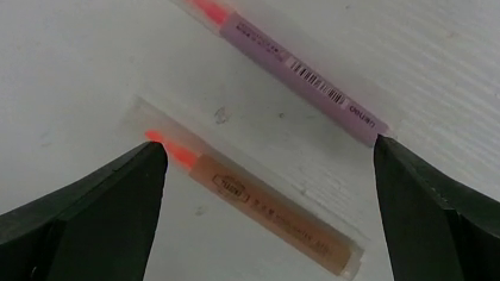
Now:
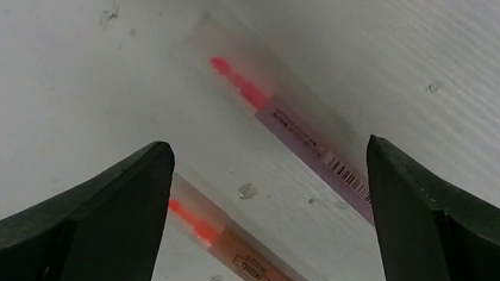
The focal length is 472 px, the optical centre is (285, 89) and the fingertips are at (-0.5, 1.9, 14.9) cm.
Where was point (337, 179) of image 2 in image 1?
[300, 80]
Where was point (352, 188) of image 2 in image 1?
[317, 91]
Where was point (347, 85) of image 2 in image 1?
out of view
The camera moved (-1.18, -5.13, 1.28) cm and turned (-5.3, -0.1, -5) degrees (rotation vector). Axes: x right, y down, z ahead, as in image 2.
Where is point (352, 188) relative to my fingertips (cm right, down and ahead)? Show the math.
In image 1: (317, 91)
Lens distortion: small
With the camera's turn undone = (317, 91) rotated by (5.3, 0.1, 5) degrees = (320, 50)
Shift in y = 50 - 188 = -138 px
Pixels from centre = 50 - 89 = -39 px
Depth = (focal length * move down - pixels from centre * move ahead) / shift = (472 * (-5.13) - (-39) * 1.28) / (-138) = (-2421.36 - (-49.92)) / (-138) = -2371.44 / (-138) = 17.2 cm
Right of the camera = (x - centre x) * depth / focal length = (352 - 285) * 17.2 / 472 = 2.4 cm
Down from the camera = (y - centre y) * depth / focal length = (188 - 89) * 17.2 / 472 = 3.6 cm
From the fingertips = (right, down, depth) - fingertips = (2.4, 3.6, 17.2) - (-0.5, 1.9, 14.9) = (2.9, 1.7, 2.3) cm
Is that point where the fingertips would close? no
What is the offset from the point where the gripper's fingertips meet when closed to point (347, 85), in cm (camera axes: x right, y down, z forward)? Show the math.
In image 1: out of view, so can't triangulate
Depth by eye: about 16.9 cm
Right of the camera = (x - centre x) * depth / focal length = (347 - 285) * 16.9 / 472 = 2.2 cm
Down from the camera = (y - centre y) * depth / focal length = (85 - 89) * 16.9 / 472 = -0.1 cm
From the fingertips = (right, down, depth) - fingertips = (2.2, -0.1, 16.9) - (-0.5, 1.9, 14.9) = (2.7, -2.0, 2.0) cm
Is that point where the fingertips would close? no
